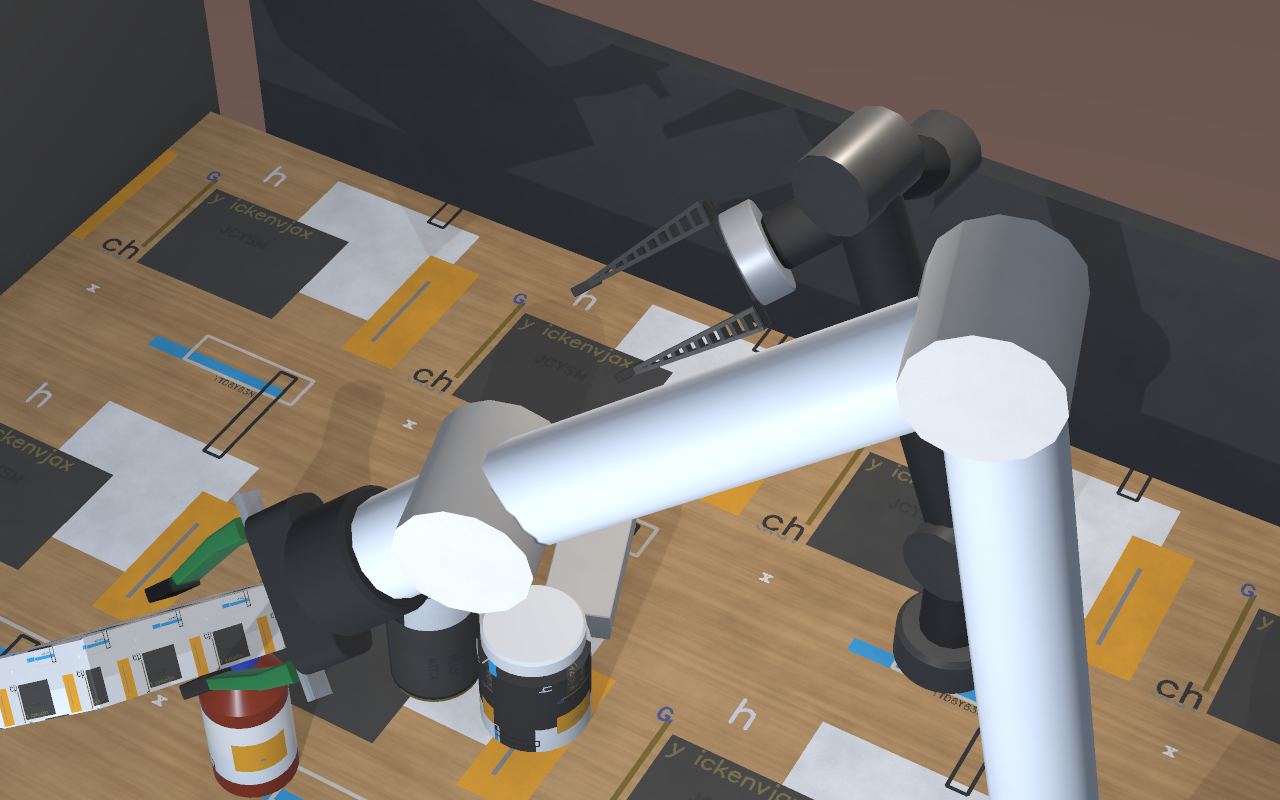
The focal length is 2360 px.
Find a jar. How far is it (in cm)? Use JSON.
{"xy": [535, 671], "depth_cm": 159.3}
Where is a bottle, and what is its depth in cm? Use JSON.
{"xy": [251, 735], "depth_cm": 158.1}
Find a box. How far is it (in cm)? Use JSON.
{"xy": [136, 656], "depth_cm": 130.3}
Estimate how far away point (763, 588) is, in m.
1.768
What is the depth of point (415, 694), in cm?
168.2
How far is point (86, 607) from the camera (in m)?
1.749
